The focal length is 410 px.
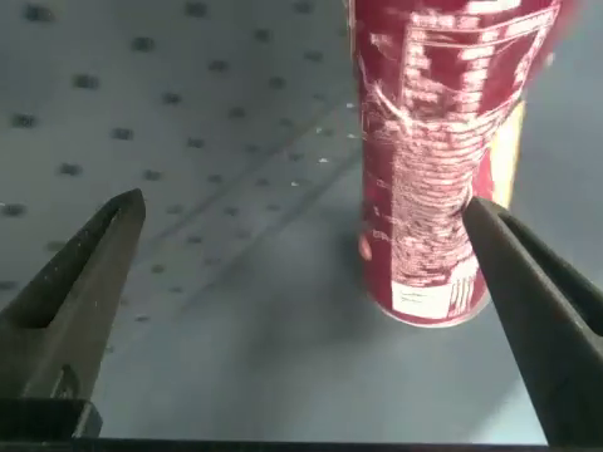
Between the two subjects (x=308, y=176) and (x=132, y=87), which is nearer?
(x=132, y=87)

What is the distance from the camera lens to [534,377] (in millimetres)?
96

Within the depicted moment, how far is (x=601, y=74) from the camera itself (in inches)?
12.61

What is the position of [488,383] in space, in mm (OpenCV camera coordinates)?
(90, 77, 207)

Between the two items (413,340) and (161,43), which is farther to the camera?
(413,340)

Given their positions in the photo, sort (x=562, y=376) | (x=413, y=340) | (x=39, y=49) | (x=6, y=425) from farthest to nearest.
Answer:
(x=413, y=340), (x=39, y=49), (x=562, y=376), (x=6, y=425)

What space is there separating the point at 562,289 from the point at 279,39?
0.483 ft

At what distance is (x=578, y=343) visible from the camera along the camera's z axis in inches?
3.24

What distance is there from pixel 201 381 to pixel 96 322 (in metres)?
0.14

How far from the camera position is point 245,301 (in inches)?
9.48

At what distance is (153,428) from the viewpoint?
20.6cm

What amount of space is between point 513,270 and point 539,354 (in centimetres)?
2.0

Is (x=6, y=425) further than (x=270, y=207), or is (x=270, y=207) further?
(x=270, y=207)

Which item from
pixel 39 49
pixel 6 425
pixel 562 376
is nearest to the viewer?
pixel 6 425

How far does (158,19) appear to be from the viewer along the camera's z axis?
14.2 cm

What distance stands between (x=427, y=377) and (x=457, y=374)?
0.048 ft

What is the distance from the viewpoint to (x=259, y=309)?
0.24 metres

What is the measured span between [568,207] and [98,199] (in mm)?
260

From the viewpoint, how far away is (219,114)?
0.18 meters

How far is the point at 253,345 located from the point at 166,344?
5.0 cm

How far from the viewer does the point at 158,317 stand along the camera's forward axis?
0.754 ft

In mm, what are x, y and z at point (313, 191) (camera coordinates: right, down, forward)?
(7, -22, 268)

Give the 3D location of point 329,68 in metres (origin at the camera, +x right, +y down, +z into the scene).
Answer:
(0.014, -0.081, 0.217)
